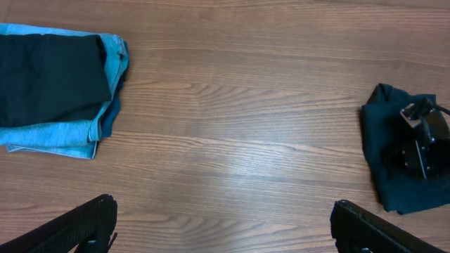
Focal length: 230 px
1. How far ahead of the fingertips, along the gripper's axis, is the dark garment at (55, 90)?
a. 128 cm
b. 80 cm
c. 31 cm
d. 50 cm
c.
2. How far apart sideways are the gripper tips and the dark garment at (55, 90), and in what direction?
a. left 30 cm
b. right 30 cm
a.
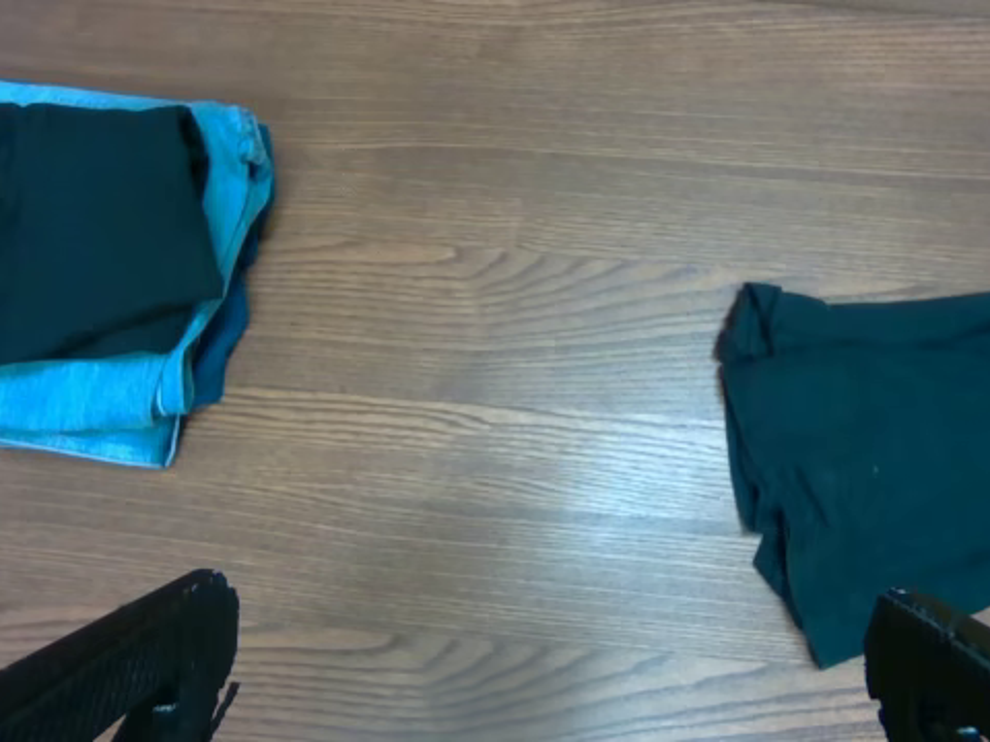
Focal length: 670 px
3. How far ahead of the fingertips, along the gripper's axis, is the dark garment at (56, 260)?
a. 89 cm
b. 63 cm
c. 32 cm
d. 45 cm
c.
4. How far apart sideways are the gripper tips and the dark garment at (56, 260), and in what direction?
a. left 30 cm
b. right 30 cm
a.
